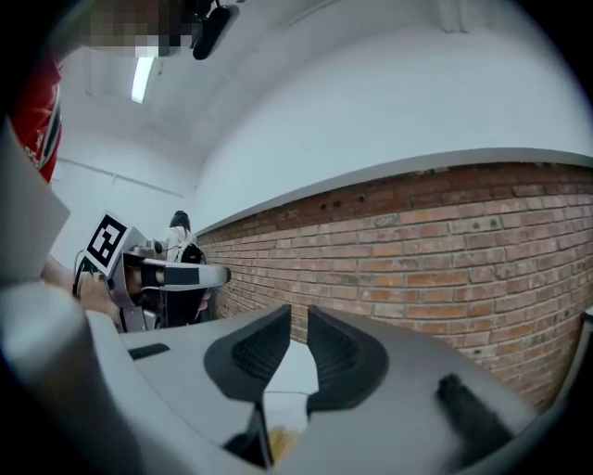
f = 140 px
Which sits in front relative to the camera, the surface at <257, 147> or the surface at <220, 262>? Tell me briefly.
The surface at <257, 147> is closest.
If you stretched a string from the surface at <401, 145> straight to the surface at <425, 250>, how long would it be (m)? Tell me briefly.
Straight line: 0.395 m.
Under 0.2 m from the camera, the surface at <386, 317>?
Nope.
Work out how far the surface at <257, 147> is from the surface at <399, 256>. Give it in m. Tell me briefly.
Looks like 1.198 m.
